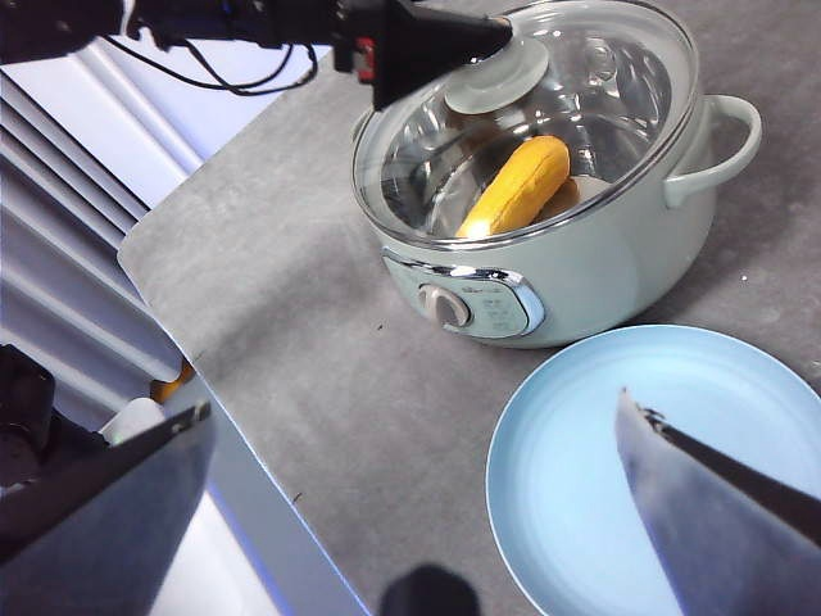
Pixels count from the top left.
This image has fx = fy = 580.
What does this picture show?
It shows a robotic arm at the lid of a pale green electric pot holding a yellow item, next to a light blue plate on a grey table.

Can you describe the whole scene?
A pale green electric pot with a clear lid sits on a grey tabletop, with a long yellow item visible inside it. A light blue plate lies beside the pot. A dark robotic arm reaches to the lid from above, and gripper fingers show at the bottom of the view.

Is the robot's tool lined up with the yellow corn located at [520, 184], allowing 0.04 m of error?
no

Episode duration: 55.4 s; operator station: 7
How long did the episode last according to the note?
The episode lasted 55.4 seconds.

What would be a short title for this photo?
Robot Gripper at a Cooking Pot

